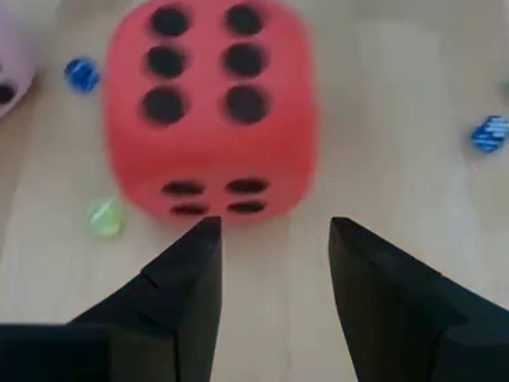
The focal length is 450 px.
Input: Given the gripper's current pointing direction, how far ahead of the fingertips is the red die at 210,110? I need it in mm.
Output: 57 millimeters
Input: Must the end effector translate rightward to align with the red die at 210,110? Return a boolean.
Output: false
